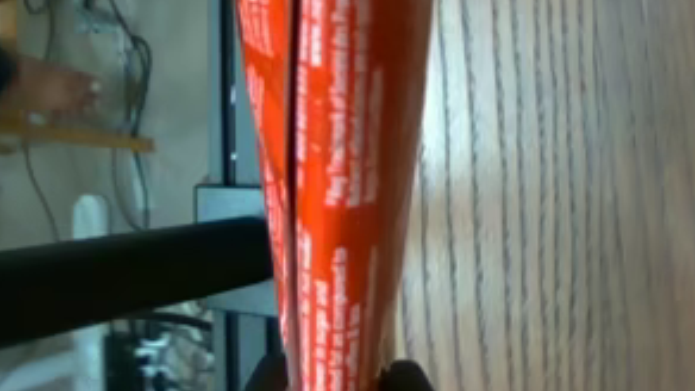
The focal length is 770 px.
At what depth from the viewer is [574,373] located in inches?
9.85

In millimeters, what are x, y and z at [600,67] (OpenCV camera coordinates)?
(80, -40, 239)

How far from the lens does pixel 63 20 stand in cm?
164.1

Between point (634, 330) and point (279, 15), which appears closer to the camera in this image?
point (279, 15)

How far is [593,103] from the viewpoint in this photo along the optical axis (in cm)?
24.2

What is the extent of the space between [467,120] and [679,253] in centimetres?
8.0

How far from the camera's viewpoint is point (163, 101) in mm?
1479

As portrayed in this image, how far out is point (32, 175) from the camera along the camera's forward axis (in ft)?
5.64

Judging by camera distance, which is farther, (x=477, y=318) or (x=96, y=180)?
(x=96, y=180)

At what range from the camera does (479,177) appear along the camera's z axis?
265 millimetres

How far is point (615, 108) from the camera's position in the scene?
0.24m

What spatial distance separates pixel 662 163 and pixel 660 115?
1.4 centimetres

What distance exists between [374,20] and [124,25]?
1578 mm

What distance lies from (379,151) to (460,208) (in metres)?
0.21

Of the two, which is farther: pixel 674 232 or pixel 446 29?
pixel 446 29

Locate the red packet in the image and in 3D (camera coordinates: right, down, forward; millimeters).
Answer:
(322, 48), at (-2, -12, 60)

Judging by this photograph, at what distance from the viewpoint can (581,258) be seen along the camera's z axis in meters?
0.25

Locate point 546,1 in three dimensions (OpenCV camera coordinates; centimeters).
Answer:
(6.5, -6.4, 24.8)
